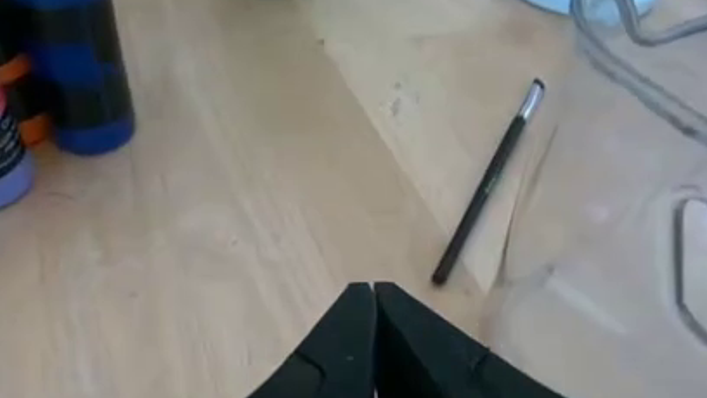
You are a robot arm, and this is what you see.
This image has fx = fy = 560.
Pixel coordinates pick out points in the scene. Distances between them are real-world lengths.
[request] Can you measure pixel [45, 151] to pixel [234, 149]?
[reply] 7.5cm
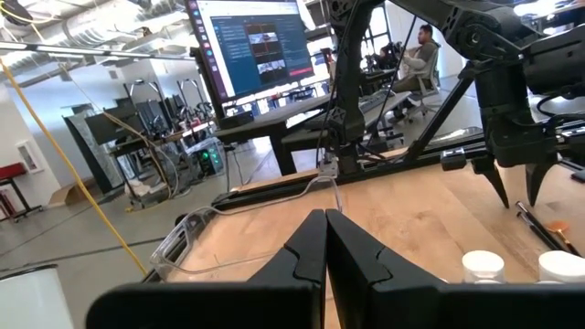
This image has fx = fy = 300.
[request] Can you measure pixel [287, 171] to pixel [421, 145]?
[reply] 66.4cm
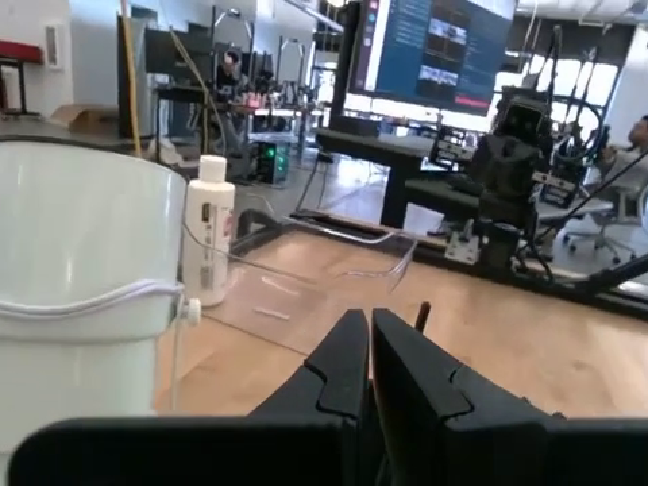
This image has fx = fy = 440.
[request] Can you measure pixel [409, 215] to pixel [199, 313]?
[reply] 105.4cm
